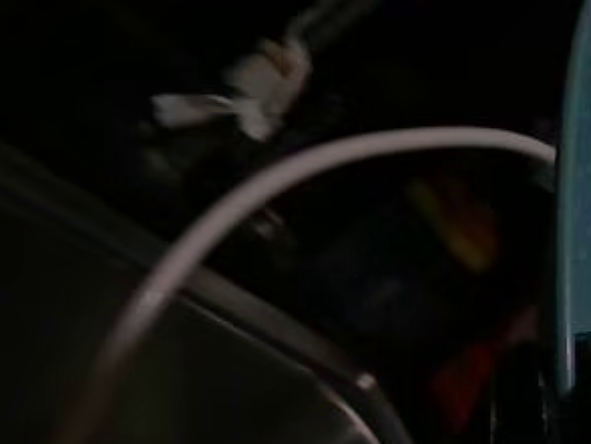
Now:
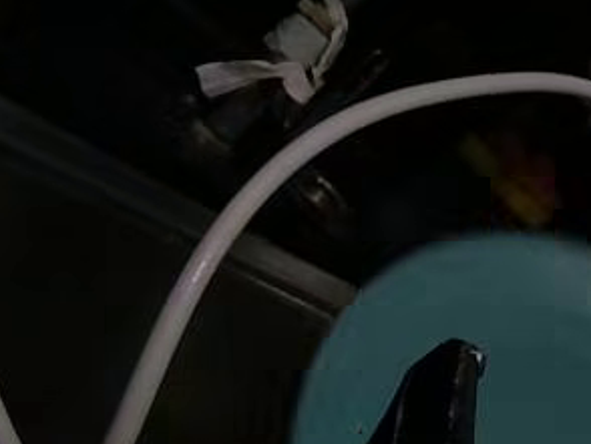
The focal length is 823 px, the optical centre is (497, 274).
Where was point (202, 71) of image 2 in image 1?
[158, 101]
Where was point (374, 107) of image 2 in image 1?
[330, 153]
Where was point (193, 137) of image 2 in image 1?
[146, 165]
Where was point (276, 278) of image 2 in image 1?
[218, 307]
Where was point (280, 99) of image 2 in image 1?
[235, 135]
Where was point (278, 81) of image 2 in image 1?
[234, 117]
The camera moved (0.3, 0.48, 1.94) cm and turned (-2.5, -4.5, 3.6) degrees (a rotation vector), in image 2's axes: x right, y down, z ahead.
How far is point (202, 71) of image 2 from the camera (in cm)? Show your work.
Same point in image 1: (158, 101)
Lens distortion: small
Corrected for the turn = (158, 101) rotated by (2.5, 4.5, -3.6) degrees = (218, 88)
Shift in y = 88 - 71 = 17 px
Pixels from centre = 88 - 274 = -186 px
Depth = (focal length * move down - pixels from centre * move ahead) / shift = (823 * 0.48 - (-186) * 1.94) / 17 = (395.04 - (-360.84)) / 17 = 755.88 / 17 = 44.5 cm
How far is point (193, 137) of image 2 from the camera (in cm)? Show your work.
Same point in image 1: (146, 165)
Lens distortion: small
Corrected for the turn = (146, 165) rotated by (2.5, 4.5, -3.6) degrees = (211, 152)
Shift in x = 211 - 193 = 18 px
Pixels from centre = 211 - 497 = -286 px
Depth = (focal length * move right - pixels from centre * move ahead) / shift = (823 * 0.3 - (-286) * 1.94) / 18 = (246.9 - (-554.84)) / 18 = 801.74 / 18 = 44.5 cm
